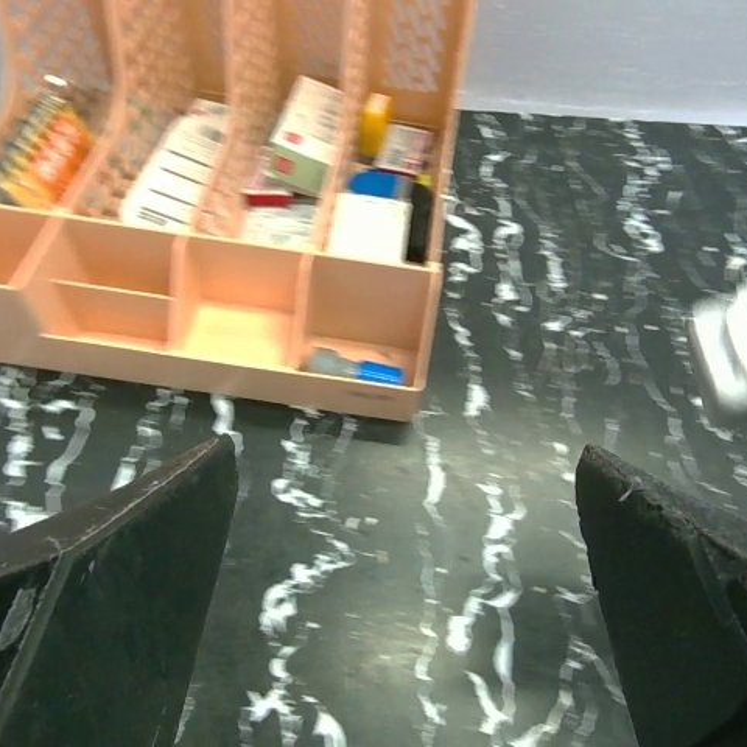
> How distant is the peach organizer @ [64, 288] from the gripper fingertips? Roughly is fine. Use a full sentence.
Measured at the fingertips, my distance to the peach organizer @ [64, 288] is 33 centimeters.
